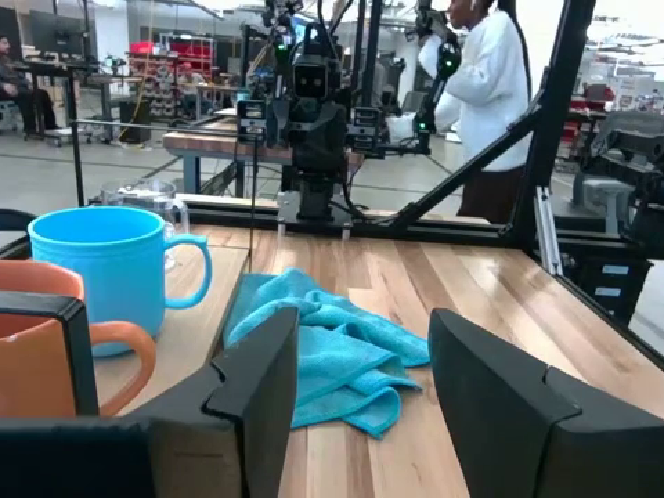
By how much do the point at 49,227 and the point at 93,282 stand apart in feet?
0.177

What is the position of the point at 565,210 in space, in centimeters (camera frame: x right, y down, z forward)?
(135.0, -22.0, 258.6)

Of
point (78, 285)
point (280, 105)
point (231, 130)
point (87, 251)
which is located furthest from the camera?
point (231, 130)

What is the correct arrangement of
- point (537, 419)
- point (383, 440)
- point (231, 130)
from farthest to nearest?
1. point (231, 130)
2. point (383, 440)
3. point (537, 419)

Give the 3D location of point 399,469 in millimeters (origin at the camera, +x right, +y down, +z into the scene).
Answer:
(47, 156, 314)

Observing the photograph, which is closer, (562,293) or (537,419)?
(537,419)

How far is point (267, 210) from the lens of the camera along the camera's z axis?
81.2cm

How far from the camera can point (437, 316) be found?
0.100m

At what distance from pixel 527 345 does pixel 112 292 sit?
0.414 metres

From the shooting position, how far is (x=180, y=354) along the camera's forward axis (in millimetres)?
339

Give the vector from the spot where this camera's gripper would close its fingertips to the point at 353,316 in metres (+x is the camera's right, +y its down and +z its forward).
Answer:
(0.011, 0.046, 0.332)

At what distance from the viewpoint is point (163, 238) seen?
1.094 ft

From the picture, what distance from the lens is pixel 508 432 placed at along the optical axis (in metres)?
0.070

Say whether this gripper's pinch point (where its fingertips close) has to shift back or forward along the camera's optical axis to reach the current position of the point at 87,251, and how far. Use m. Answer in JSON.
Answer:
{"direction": "forward", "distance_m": 0.182}

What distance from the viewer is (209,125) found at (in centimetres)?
203.2

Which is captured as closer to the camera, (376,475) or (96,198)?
(376,475)

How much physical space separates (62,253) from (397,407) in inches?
10.60

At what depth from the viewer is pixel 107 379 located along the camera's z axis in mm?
309

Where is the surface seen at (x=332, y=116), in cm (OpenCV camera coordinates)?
(0.1, -17.7, 60.4)

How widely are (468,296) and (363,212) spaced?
303 mm

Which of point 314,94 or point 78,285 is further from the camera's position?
point 314,94

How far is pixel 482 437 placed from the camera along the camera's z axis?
0.079 metres

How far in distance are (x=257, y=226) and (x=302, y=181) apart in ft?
0.355

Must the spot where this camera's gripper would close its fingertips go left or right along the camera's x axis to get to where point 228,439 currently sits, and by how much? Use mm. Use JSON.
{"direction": "left", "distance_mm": 22}

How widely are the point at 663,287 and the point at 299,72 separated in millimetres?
3478

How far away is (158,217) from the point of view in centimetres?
33.7

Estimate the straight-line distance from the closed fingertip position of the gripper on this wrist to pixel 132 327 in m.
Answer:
0.148
